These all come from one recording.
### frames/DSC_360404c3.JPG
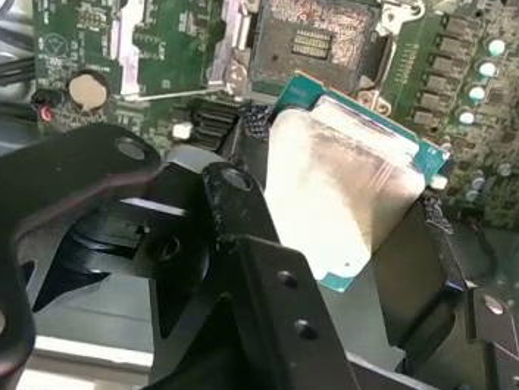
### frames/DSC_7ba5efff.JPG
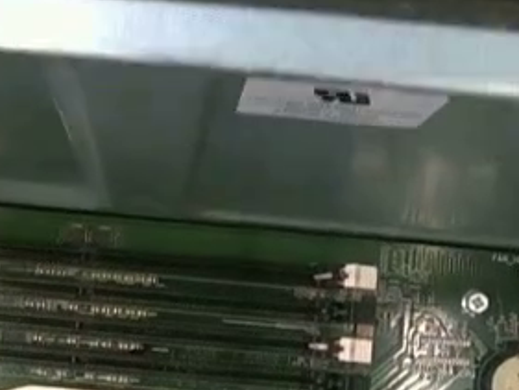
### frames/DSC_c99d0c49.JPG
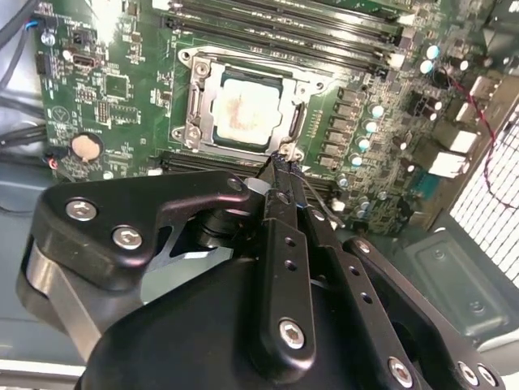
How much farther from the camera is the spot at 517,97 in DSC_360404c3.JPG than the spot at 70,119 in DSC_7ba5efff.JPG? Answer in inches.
7.0 inches.
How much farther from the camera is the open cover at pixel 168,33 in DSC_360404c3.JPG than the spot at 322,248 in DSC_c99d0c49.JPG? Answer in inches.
8.1 inches.
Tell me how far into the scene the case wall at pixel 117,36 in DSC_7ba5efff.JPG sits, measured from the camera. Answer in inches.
Approximately 3.0 inches.
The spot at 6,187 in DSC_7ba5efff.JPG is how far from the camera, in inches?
Approximately 7.9 inches.
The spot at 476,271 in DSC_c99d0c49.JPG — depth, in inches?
Approximately 8.1 inches.
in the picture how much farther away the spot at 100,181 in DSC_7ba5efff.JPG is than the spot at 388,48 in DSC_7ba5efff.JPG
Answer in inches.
Approximately 4.1 inches.
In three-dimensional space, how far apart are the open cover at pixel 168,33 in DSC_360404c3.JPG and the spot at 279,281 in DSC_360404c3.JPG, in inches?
Approximately 9.8 inches.
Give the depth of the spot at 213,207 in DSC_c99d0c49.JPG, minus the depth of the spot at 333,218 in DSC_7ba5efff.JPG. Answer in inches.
-4.2 inches.
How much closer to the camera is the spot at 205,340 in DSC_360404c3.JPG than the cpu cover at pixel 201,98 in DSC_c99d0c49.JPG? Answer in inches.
5.1 inches.
